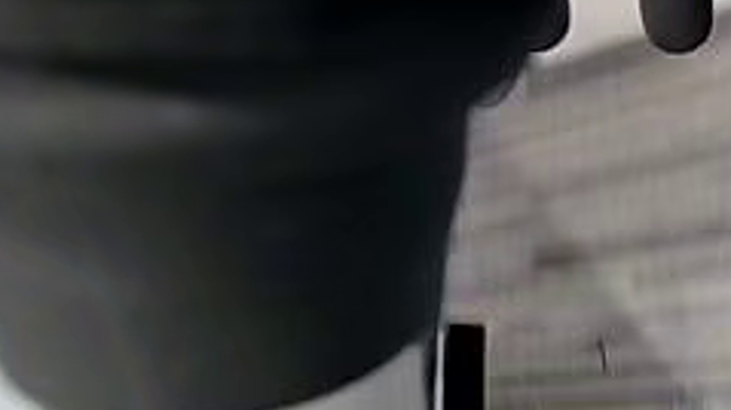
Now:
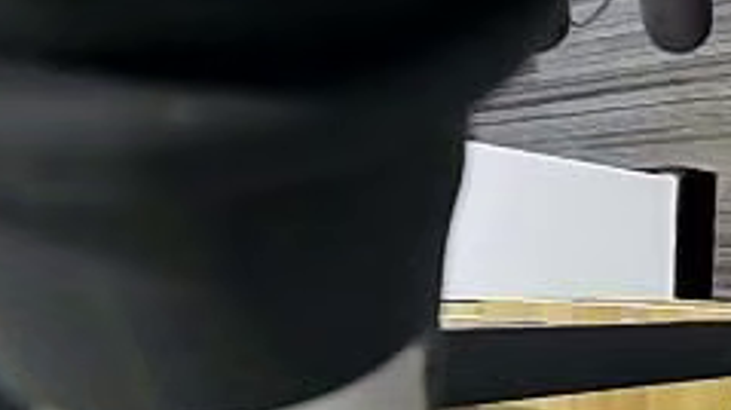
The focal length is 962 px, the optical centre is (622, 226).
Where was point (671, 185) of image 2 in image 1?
hidden
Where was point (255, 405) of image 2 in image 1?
on the gripper
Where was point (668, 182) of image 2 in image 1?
hidden
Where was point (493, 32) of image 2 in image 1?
on the gripper
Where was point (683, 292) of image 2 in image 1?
out of view
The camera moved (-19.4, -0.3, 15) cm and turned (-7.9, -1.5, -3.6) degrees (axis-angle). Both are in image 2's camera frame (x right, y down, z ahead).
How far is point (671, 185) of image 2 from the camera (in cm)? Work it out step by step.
Match in image 1: hidden, so can't triangulate
Depth by eye ≈ 78.5 cm
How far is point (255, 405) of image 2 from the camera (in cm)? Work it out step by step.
Match in image 1: it moves with the camera, so can't triangulate
Depth by eye ≈ 6.0 cm
